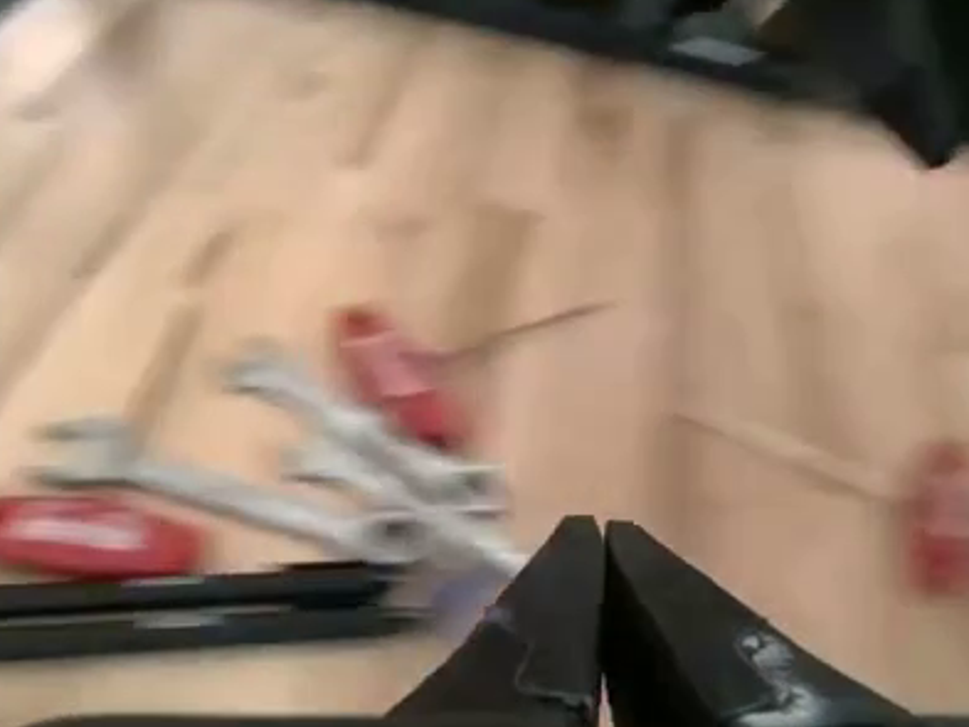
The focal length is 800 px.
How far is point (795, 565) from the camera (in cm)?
29.7
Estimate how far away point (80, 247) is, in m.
0.337
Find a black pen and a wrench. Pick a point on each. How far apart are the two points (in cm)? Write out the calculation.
Black pen: pixel (336, 585), depth ≈ 25.1 cm
Wrench: pixel (376, 538), depth ≈ 27.1 cm
Difference in the image plane ≈ 1.4 cm
Depth difference = 27.1 − 25.1 = 2.0 cm
Straight-line distance = √(difference in the image plane² + depth difference²) = √(1.4² + 2.0²) = 2.4 cm
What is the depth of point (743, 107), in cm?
51.2
